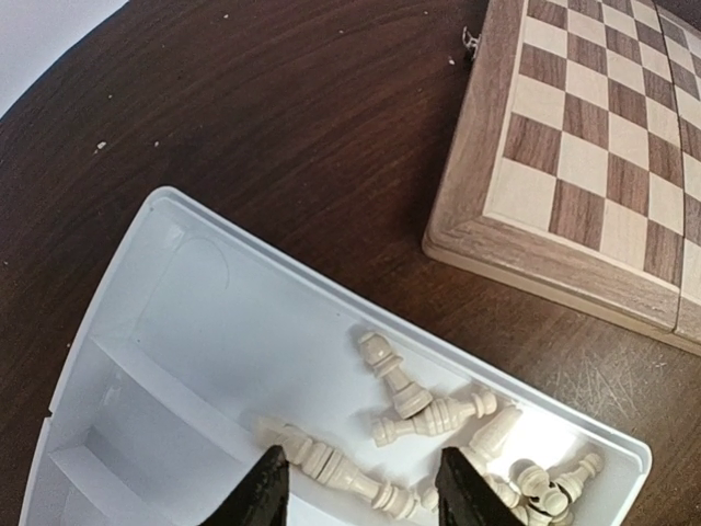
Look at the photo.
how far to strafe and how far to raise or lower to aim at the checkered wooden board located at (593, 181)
Right by 11.8 cm, up by 6.4 cm

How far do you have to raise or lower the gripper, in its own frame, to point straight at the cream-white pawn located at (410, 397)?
Down by 2.6 cm

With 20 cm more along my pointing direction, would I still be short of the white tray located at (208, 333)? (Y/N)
N

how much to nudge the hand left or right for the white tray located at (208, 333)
Left by 8.1 cm

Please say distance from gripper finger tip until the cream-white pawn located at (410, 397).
About 6.4 cm

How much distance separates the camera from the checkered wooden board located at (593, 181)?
About 16.1 cm

